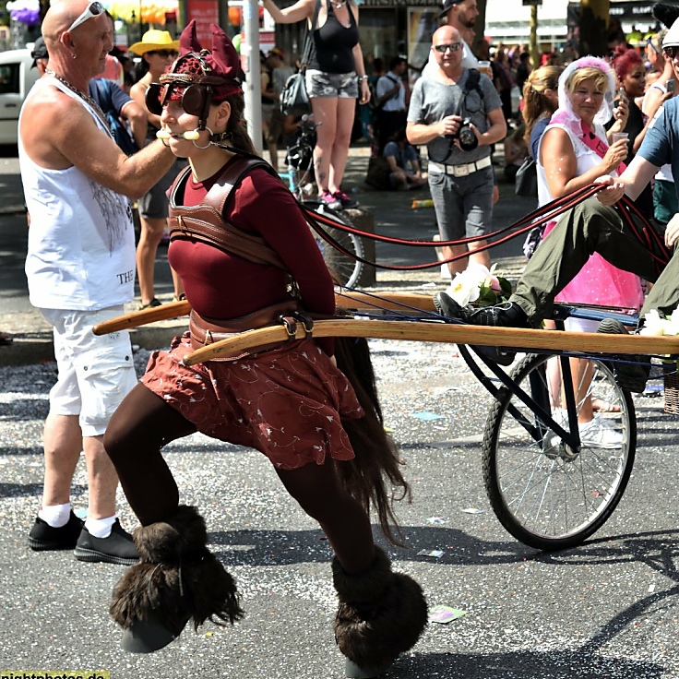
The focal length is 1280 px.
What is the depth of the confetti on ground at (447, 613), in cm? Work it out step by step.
Endpoints: (429, 612), (464, 615)
Physical size ≈ 12.6 cm
Size in the image = √((464 - 429)² + (615 - 612)²) = 35 px
Depth = focal length × physical size / size in the image = 1280 × 12.6 / 35 = 460.8 cm
